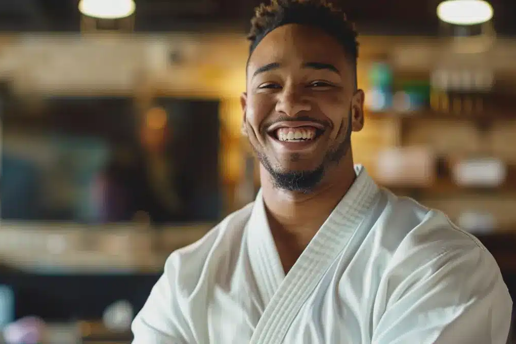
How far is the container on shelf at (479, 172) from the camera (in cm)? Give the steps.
Endpoints: (452, 172), (506, 172)
True size ≈ 30.2 cm
Size in the image = 506 − 452 = 54 px
Focal length ≈ 880 px
Distance from the camera = focal length × true size ÷ size in the image = 880 × 30.2 ÷ 54 = 492.1 cm
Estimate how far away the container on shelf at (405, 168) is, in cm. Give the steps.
Endpoints: (375, 168), (435, 168)
True size ≈ 33.0 cm
Size in the image = 435 − 375 = 60 px
Distance from the camera = focal length × true size ÷ size in the image = 880 × 33.0 ÷ 60 = 484.0 cm
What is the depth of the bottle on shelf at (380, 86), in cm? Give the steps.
Endpoints: (381, 61), (380, 111)
True size ≈ 27.2 cm
Size in the image = √((381 − 380)² + (111 − 61)²) = 50 px
Distance from the camera = focal length × true size ÷ size in the image = 880 × 27.2 ÷ 50 = 478.7 cm
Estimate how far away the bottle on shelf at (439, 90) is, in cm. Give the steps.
Endpoints: (440, 68), (440, 111)
True size ≈ 24.2 cm
Size in the image = 111 − 68 = 43 px
Distance from the camera = focal length × true size ÷ size in the image = 880 × 24.2 ÷ 43 = 495.3 cm
